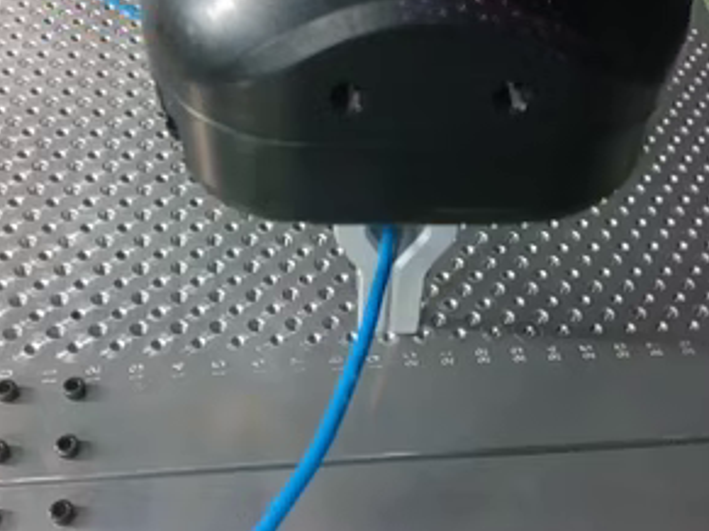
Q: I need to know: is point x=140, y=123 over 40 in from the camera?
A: no
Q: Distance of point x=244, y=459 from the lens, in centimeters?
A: 33.9 cm
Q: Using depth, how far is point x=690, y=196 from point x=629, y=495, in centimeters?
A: 23.6 cm
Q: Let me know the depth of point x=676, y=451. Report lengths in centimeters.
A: 37.6 cm
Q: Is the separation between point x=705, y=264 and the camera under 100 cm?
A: yes
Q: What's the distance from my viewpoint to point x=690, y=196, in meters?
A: 0.506 m
